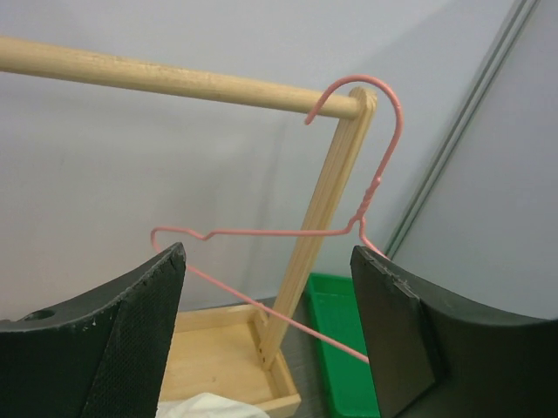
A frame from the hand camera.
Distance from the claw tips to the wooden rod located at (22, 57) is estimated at 282 millimeters.
